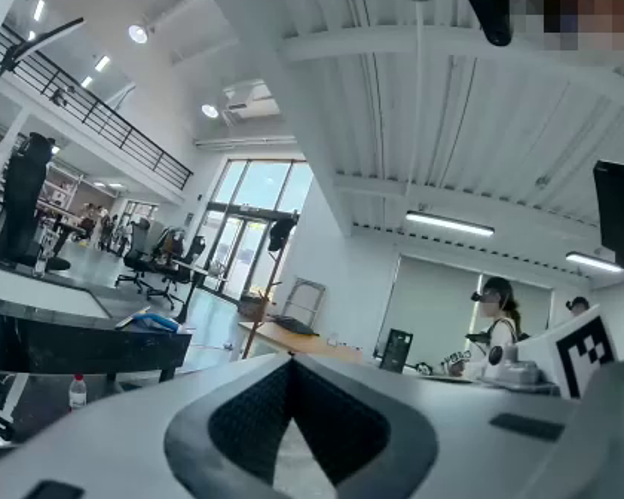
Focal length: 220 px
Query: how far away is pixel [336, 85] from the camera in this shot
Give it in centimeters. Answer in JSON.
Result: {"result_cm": 168.8}
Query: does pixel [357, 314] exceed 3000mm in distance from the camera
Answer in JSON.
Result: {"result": true}
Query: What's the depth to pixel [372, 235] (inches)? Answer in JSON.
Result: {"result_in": 185.3}
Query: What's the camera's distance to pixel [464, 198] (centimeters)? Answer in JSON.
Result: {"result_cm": 258.9}
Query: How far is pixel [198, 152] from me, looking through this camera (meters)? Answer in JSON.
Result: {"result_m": 6.634}
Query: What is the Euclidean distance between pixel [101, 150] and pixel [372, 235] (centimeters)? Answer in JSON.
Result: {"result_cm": 683.9}
